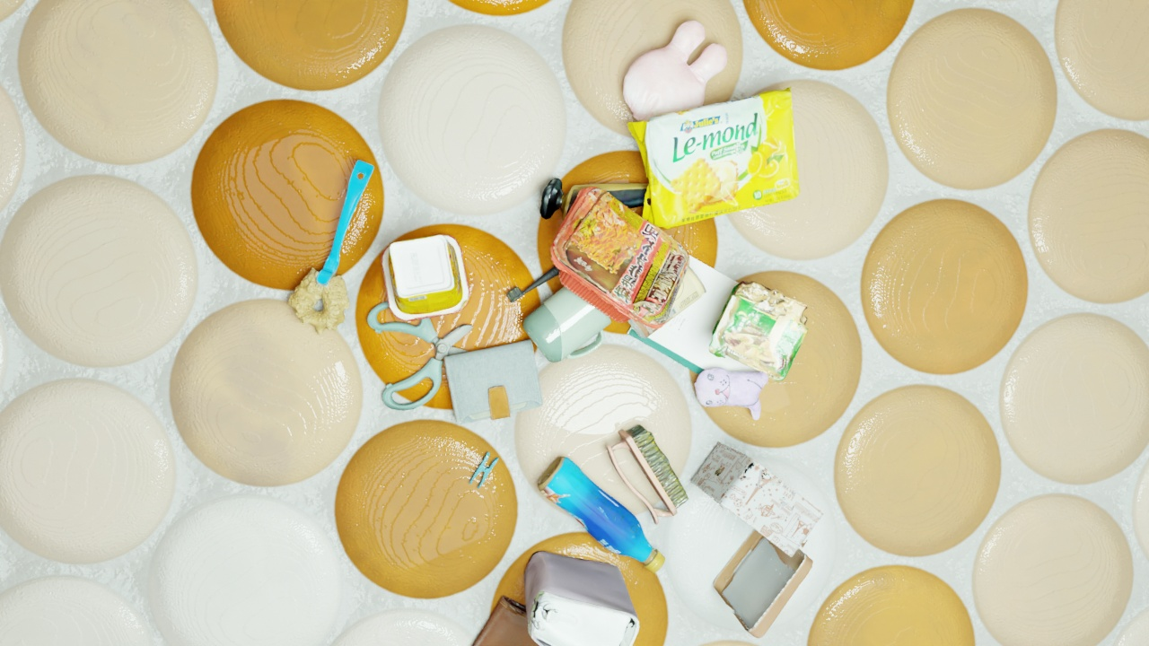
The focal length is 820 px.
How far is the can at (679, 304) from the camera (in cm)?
119.2
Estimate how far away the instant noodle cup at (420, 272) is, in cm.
113.3
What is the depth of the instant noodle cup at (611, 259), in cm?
113.2
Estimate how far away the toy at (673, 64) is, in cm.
118.7
